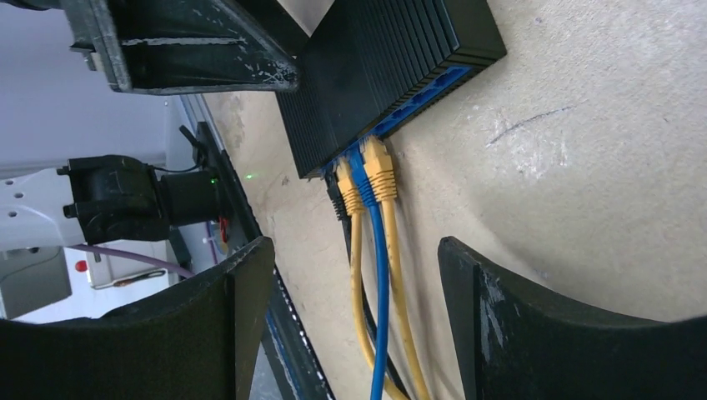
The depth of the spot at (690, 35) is 10 cm.
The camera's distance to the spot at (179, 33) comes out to 16 cm.
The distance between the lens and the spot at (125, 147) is 68 cm.
